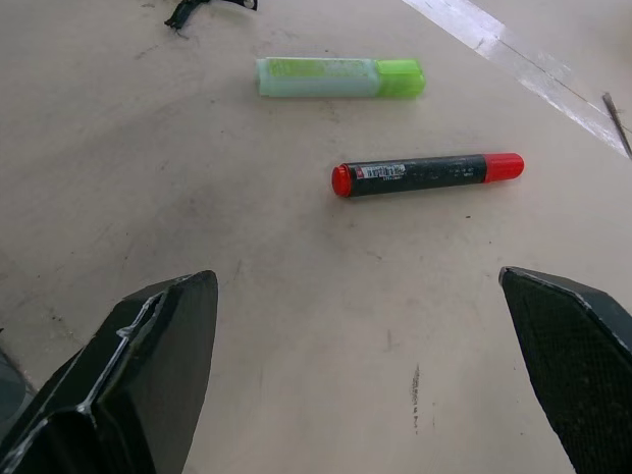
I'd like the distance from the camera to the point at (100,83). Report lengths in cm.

19.2 cm

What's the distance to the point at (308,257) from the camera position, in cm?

17.2 cm

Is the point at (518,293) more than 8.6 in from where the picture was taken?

no

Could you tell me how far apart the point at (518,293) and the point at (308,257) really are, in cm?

9.4 cm

